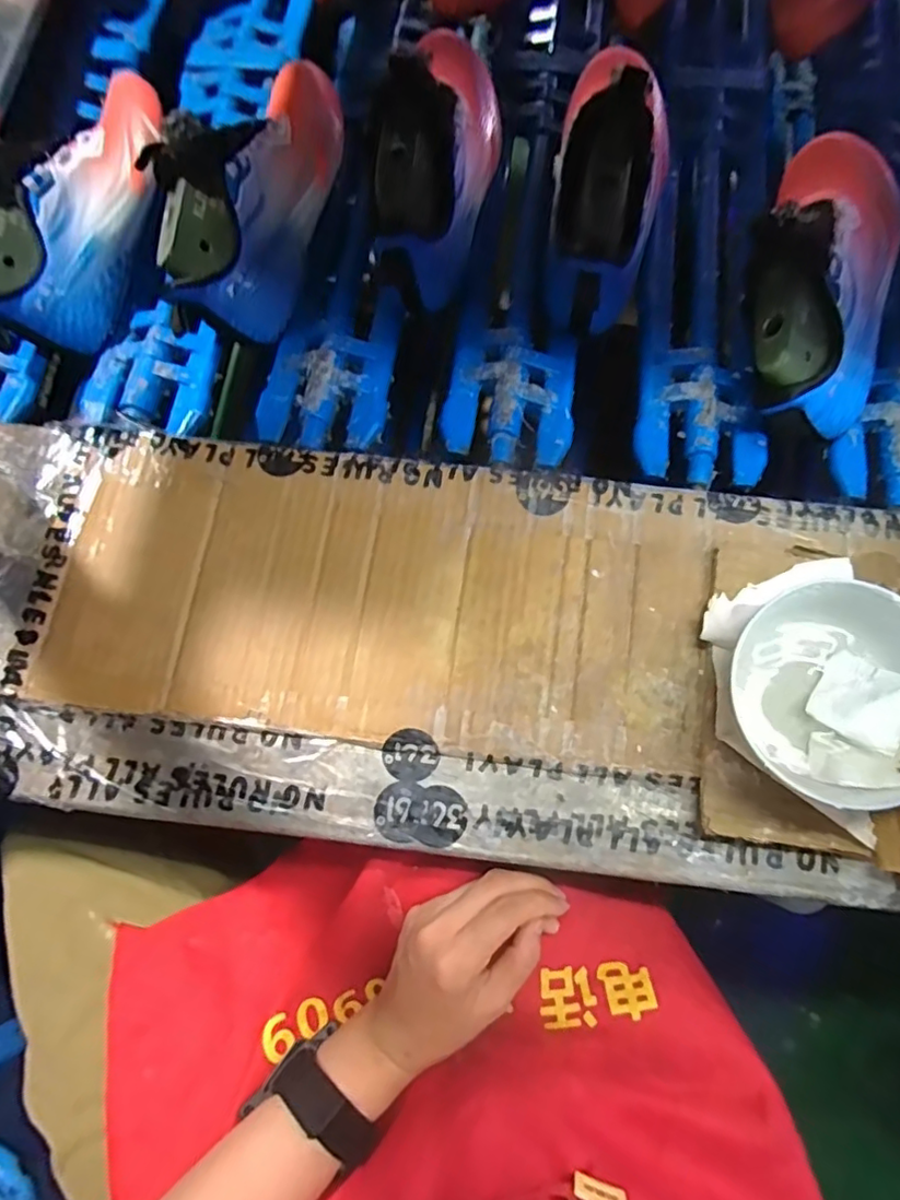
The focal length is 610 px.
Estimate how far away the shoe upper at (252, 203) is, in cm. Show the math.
Endpoints: (281, 68), (279, 339)
True span ≈ 20.2 cm
Span in the image = √((281 - 279)² + (339 - 68)²) = 271 px
Depth = focal length × true span / span in the image = 610 × 20.2 / 271 = 45.5 cm
